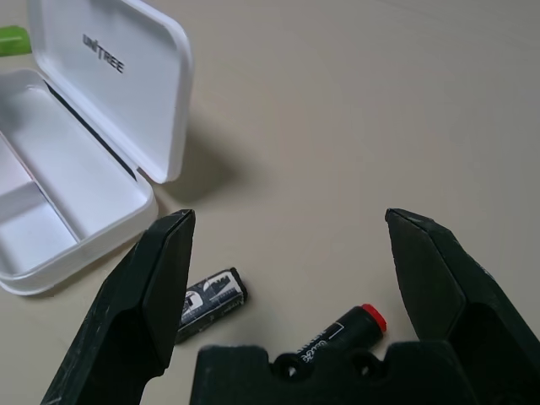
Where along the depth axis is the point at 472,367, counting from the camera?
8 cm.
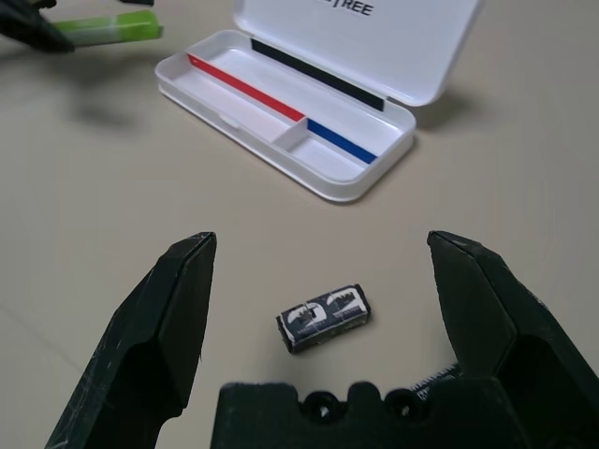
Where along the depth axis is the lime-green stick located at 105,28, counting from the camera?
33 cm.
